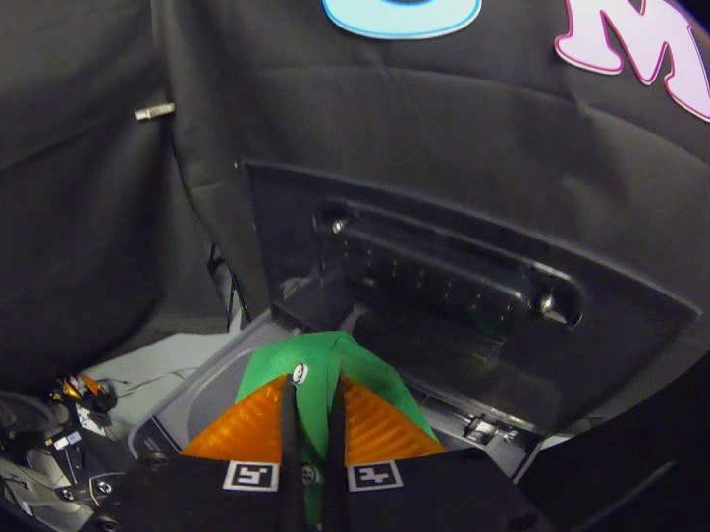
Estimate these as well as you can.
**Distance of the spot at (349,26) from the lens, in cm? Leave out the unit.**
40.9

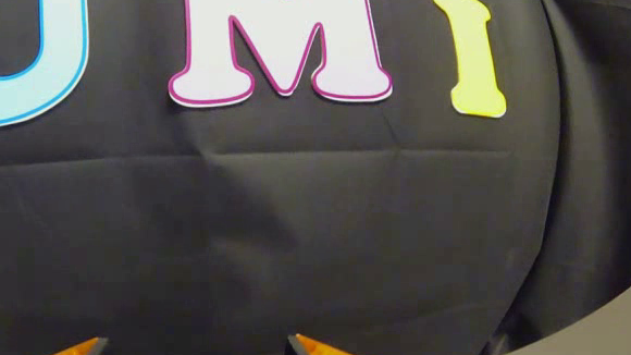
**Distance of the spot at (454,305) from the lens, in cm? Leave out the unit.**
72.2

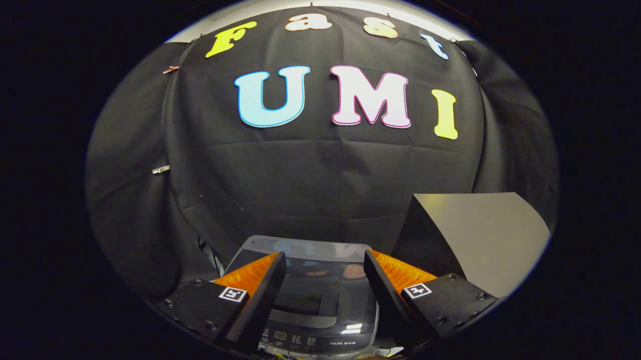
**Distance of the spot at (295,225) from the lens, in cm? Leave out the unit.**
78.7

